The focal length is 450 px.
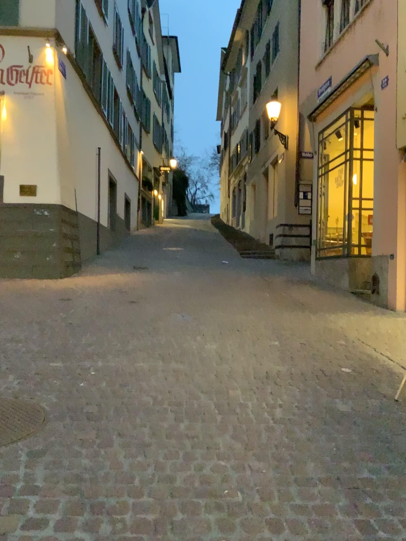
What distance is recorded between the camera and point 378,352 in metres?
4.36

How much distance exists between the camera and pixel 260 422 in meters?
2.79

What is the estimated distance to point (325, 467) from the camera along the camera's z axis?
7.68 feet

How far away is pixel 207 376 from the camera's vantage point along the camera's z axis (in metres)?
3.56

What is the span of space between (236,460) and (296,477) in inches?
12.2

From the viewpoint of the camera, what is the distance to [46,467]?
2.19m

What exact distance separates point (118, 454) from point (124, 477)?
0.21m

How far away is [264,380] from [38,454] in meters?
1.81

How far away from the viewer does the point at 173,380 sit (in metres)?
3.42

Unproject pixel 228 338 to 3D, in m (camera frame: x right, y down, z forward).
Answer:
(0.28, 0.78, 4.73)

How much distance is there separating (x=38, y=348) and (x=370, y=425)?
2.81m

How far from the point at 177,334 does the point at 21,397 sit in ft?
6.87

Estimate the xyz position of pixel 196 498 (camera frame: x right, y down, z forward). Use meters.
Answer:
(-0.02, 1.04, 2.00)

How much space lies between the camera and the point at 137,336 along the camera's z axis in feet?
15.2

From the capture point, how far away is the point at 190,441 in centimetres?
251

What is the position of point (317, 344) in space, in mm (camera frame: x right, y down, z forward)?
(1170, 813, 4570)

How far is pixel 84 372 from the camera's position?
3512 millimetres
